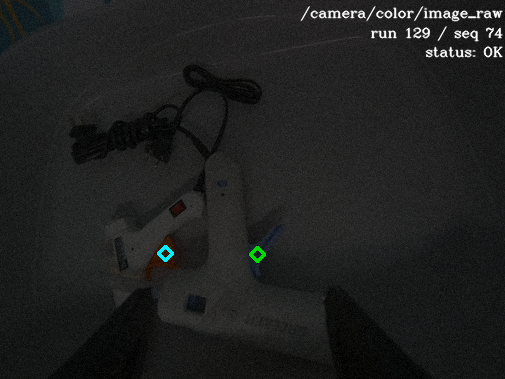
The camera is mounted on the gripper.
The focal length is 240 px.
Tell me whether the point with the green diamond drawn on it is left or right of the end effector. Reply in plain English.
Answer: Relative to the end effector, the point with the green diamond drawn on it falls on the right.
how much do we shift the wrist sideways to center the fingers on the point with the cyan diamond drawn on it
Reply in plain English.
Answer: The side offset from the fingertips to the point with the cyan diamond drawn on it works out to 7.1cm left.
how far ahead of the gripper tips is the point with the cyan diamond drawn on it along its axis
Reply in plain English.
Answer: The gripper's remaining advance to be level with the point with the cyan diamond drawn on it is 10.6cm.
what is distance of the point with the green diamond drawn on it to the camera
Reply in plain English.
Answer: The point with the green diamond drawn on it lies at roughly 20.5cm from the camera.
